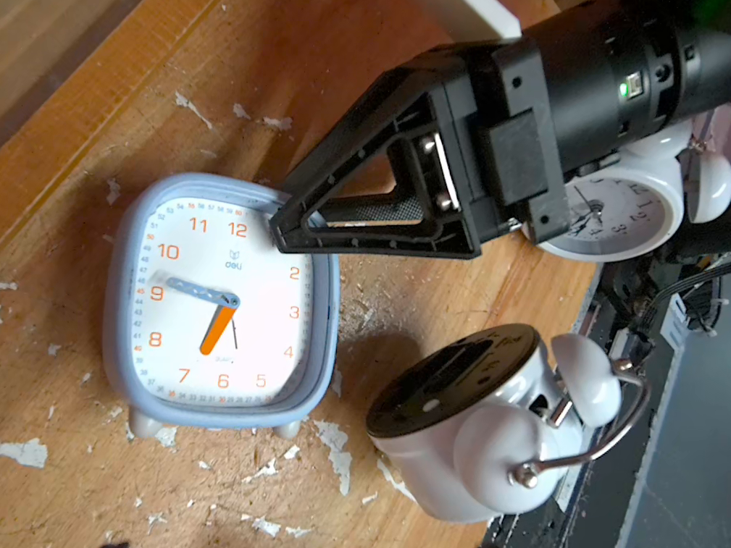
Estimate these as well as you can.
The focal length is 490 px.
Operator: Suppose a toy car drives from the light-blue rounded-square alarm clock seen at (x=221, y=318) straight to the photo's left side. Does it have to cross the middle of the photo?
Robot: no
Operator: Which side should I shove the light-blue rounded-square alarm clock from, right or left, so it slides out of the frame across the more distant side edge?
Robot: left
